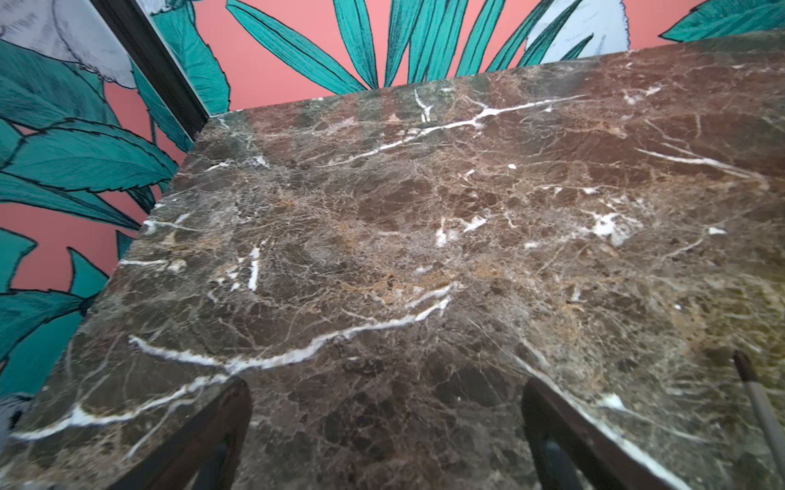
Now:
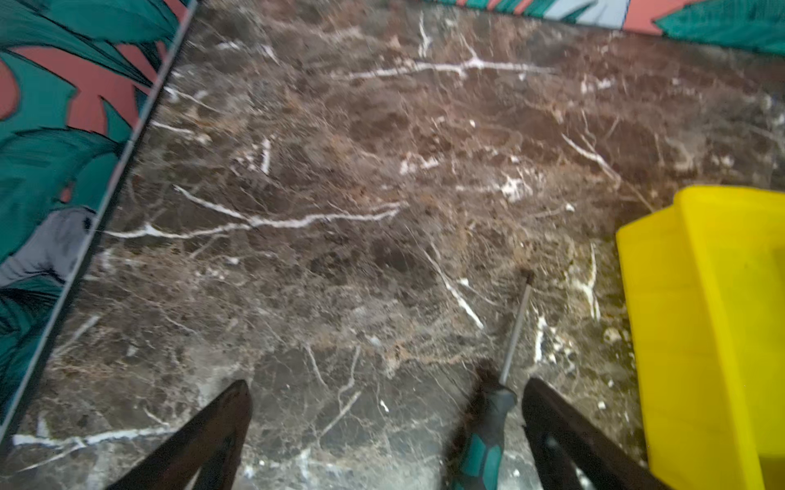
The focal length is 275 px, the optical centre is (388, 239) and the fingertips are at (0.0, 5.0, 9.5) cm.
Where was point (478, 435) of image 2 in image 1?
out of view
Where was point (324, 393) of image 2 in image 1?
out of view
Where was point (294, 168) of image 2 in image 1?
[292, 274]
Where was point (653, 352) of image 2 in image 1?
out of view
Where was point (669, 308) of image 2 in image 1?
out of view
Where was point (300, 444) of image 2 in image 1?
out of view
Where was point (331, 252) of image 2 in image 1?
[358, 395]
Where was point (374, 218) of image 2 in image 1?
[417, 319]
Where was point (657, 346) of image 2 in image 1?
out of view
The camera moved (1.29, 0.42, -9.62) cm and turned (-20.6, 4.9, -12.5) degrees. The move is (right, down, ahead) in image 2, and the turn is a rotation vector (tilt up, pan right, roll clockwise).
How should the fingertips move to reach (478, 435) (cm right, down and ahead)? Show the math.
Same point in image 1: out of view, so can't triangulate
Depth ≈ 20.9 cm
Right of the camera ≈ 6.9 cm
Down from the camera ≈ 14.0 cm
From the fingertips = (right, down, depth) − fingertips = (6.9, 14.0, 20.9) − (0.0, 5.0, 9.5) = (6.9, 9.0, 11.4) cm
Between the fingers? no
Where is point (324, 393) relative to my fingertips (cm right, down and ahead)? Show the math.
Same point in image 1: out of view, so can't triangulate
Depth ≈ 23.4 cm
Right of the camera ≈ -5.4 cm
Down from the camera ≈ 12.2 cm
From the fingertips = (right, down, depth) − fingertips = (-5.4, 12.2, 23.4) − (0.0, 5.0, 9.5) = (-5.4, 7.2, 13.9) cm
Between the fingers? no
